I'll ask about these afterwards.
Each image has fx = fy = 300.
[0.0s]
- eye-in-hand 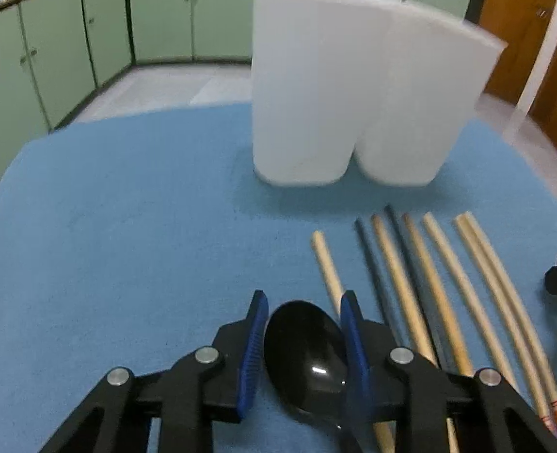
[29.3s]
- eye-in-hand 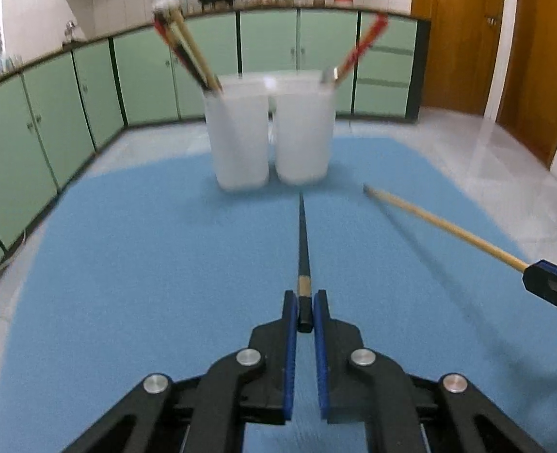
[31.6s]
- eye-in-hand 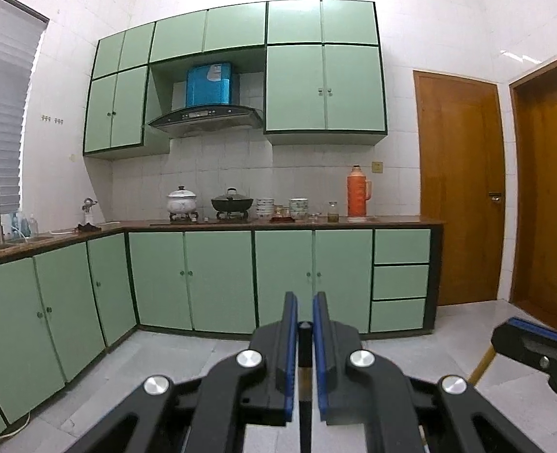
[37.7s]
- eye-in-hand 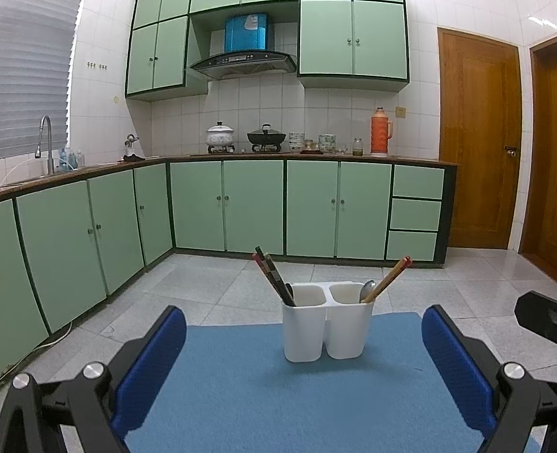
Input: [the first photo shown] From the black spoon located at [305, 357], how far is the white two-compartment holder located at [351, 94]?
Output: 0.125 m.
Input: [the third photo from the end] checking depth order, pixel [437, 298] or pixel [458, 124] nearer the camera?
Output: Pixel [437, 298].
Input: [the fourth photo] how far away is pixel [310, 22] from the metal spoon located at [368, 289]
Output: 2.004 m.
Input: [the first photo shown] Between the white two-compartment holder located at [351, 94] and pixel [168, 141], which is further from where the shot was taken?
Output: Pixel [168, 141].
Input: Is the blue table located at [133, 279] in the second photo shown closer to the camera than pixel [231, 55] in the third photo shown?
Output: Yes.
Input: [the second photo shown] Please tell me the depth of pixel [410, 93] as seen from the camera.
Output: 1.678 m.
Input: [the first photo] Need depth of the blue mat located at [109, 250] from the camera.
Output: 0.157 m.
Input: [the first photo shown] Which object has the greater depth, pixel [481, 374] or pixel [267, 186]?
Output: Pixel [267, 186].
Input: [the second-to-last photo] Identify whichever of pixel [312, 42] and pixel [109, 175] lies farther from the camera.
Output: Pixel [109, 175].
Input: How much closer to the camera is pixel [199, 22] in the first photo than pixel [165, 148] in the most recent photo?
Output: 1.268 m.
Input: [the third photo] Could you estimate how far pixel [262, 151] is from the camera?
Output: 2.269 m.
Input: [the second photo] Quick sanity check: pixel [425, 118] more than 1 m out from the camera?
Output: Yes.
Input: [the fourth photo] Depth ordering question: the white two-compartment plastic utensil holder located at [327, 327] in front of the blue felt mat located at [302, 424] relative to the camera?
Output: No.
